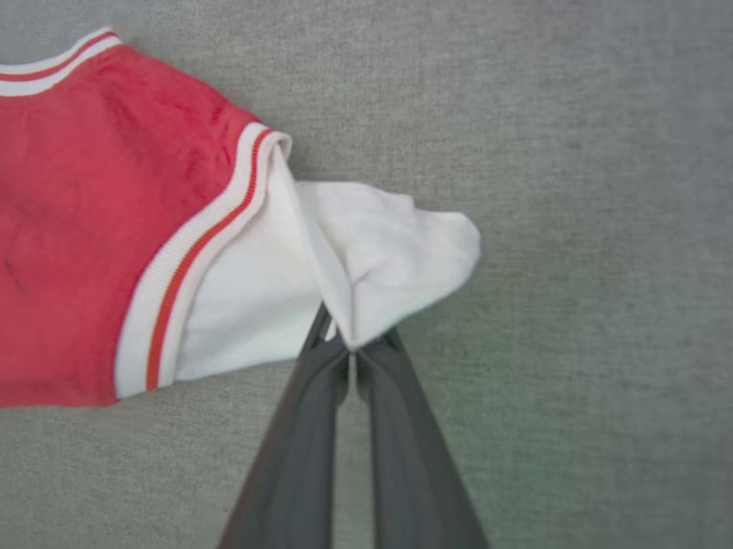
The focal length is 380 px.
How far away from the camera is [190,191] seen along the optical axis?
0.414 feet

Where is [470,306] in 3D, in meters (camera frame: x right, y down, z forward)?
(0.032, 0.010, 0.115)

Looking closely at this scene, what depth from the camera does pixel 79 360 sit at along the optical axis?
12.6 cm

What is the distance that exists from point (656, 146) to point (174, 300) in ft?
0.502

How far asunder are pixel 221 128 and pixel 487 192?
9.1 cm

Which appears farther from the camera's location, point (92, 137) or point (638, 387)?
point (92, 137)

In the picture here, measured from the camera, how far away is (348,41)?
131 mm

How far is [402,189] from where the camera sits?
12.2cm

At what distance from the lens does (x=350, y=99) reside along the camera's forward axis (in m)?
0.128

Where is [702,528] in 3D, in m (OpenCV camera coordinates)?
(0.093, 0.070, 0.101)

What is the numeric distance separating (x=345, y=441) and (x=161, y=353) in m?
0.067

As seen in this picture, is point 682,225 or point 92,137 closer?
point 682,225

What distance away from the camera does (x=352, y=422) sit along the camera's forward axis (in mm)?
119

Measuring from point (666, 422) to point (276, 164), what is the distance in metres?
0.135

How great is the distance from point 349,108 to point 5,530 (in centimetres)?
24.2

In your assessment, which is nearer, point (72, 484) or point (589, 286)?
point (589, 286)

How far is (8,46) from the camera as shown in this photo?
0.171 metres

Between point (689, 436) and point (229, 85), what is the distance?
0.613 ft

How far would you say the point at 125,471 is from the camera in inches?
5.43

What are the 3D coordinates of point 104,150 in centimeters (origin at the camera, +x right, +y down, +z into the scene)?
(-10.0, -4.8, 13.5)

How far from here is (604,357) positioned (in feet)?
0.355
